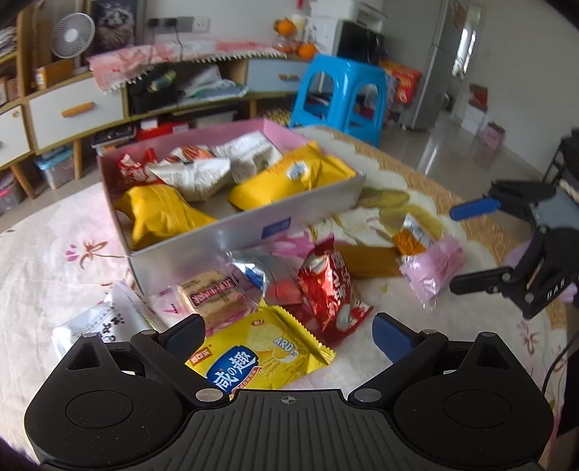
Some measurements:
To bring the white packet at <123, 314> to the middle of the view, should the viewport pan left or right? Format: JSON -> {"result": "left"}
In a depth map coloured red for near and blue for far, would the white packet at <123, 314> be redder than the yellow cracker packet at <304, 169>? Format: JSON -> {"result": "yes"}
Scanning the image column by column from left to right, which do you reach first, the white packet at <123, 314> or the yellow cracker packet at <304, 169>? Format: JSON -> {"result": "the white packet"}
